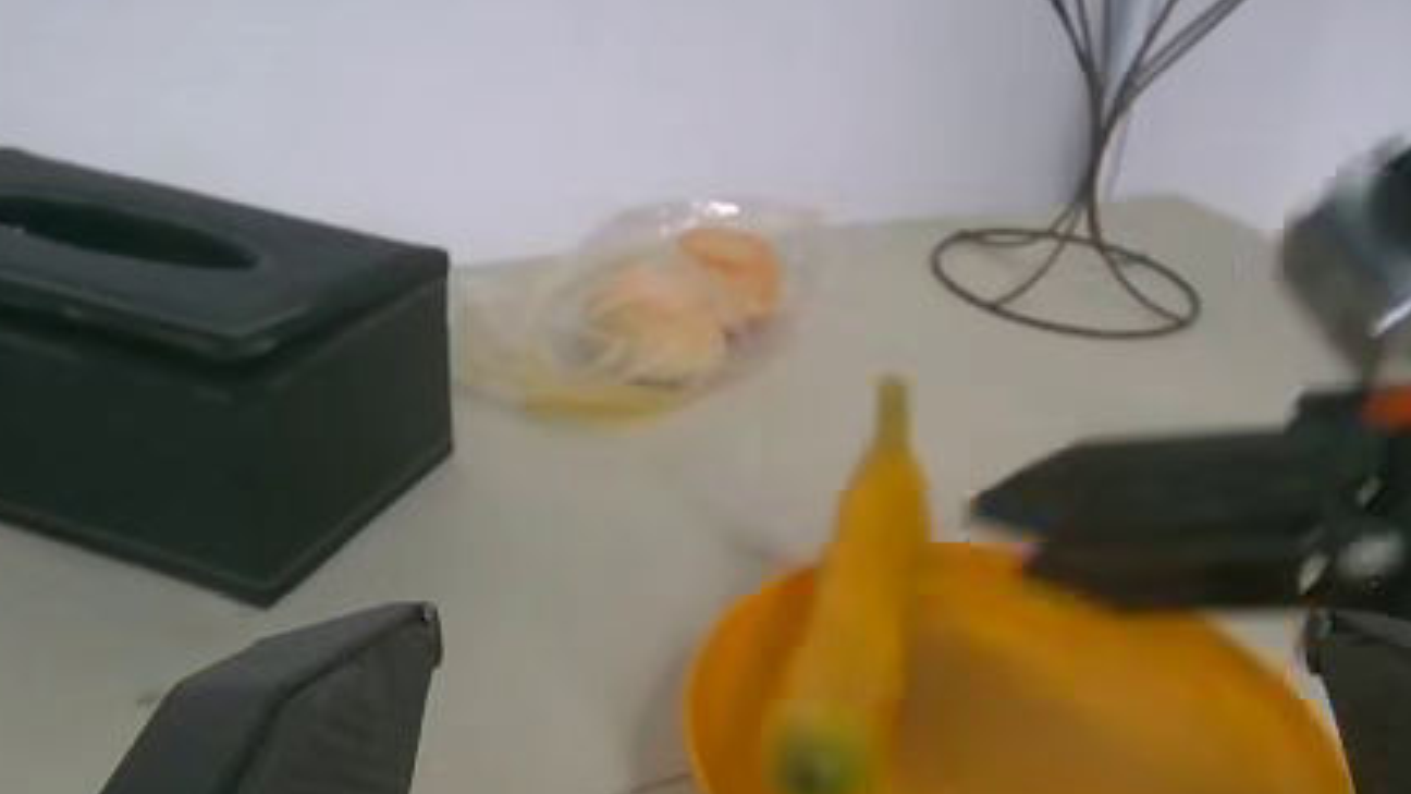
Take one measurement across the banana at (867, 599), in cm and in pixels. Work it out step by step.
Actual span ≈ 3.0 cm
Endpoints: (817, 586), (911, 612)
Apparent span = √((911 − 817)² + (612 − 586)²) = 98 px
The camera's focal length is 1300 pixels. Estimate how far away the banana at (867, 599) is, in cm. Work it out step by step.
Depth = focal length × actual span ÷ apparent span = 1300 × 3.0 ÷ 98 = 39.8 cm
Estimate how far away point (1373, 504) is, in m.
0.282
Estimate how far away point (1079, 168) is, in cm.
91.2
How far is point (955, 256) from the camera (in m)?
0.821
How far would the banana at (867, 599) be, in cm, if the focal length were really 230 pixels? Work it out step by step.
Depth = focal length × actual span ÷ apparent span = 230 × 3.0 ÷ 98 = 7.0 cm
